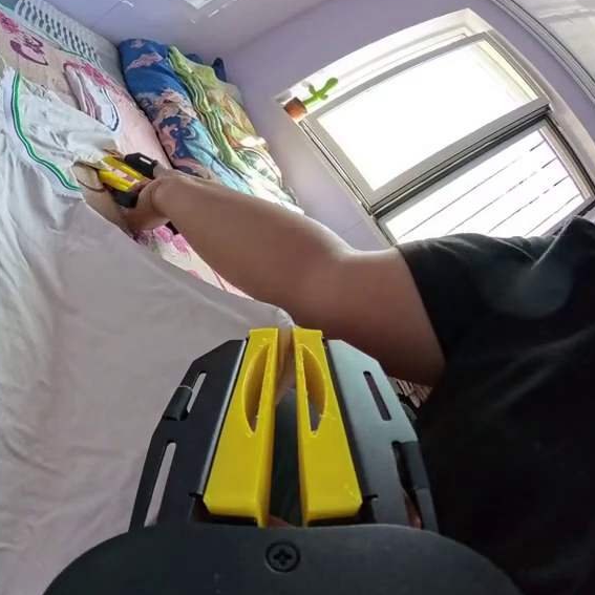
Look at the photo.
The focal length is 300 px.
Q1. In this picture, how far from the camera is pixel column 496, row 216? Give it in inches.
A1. Close to 81.8 in.

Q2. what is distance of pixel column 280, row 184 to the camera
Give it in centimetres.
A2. 170.8 cm from the camera.

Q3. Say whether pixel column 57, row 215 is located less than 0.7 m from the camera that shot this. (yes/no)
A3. Yes.

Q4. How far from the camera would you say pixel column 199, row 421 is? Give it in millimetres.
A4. It's 76 mm away.

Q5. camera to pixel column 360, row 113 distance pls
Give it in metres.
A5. 1.929 m.

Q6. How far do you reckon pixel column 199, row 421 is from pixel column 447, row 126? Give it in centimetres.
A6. Around 244.3 cm.

